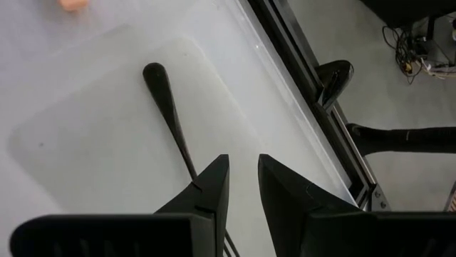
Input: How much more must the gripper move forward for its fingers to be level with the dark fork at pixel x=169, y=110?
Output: 100 millimetres.
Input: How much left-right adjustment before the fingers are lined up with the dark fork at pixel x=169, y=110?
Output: It comes to 61 millimetres to the left.
